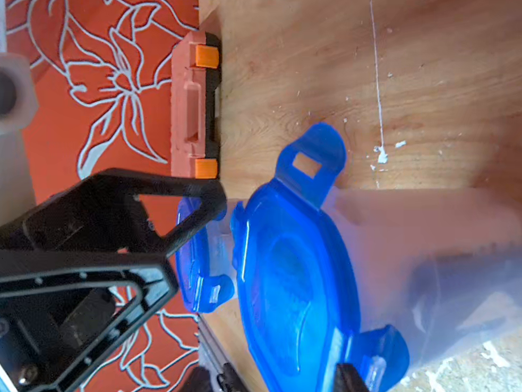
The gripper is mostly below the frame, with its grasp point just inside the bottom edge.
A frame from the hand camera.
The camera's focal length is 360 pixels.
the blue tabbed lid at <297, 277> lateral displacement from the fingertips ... 8 mm right.
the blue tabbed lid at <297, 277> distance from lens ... 132 mm.
